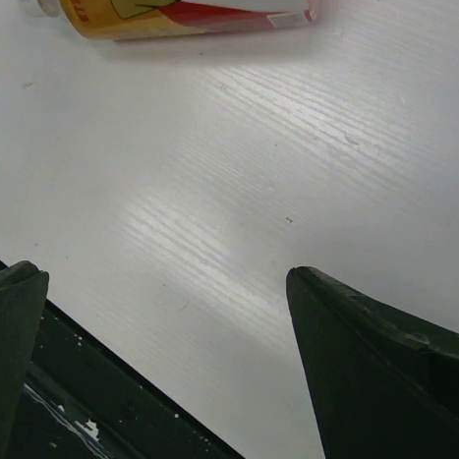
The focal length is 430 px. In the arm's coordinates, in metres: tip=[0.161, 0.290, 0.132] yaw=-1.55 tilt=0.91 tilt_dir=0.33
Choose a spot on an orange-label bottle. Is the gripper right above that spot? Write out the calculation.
Orange-label bottle: at (109, 12)
Where the gripper would land: (239, 246)
Error right in the picture ≈ -0.067 m
Error up in the picture ≈ 0.136 m
Picture right, in the arm's axes = (cos(yaw), sin(yaw)) = (cos(-1.55), sin(-1.55)) = (0.021, -1.000)
Picture up, in the arm's axes = (-sin(yaw), cos(yaw)) = (1.000, 0.021)
Move = error right × picture right + error up × picture up = -0.067 × (0.021, -1.000) + 0.136 × (1.000, 0.021) = (0.135, 0.070) m
Target = tip + move = (0.161, 0.290) + (0.135, 0.070) = (0.296, 0.360) m
Length of the move = √(0.135² + 0.070²) = 0.152 m
Lined up (within 0.02 m)? 0.152 ≥ 0.02, so no
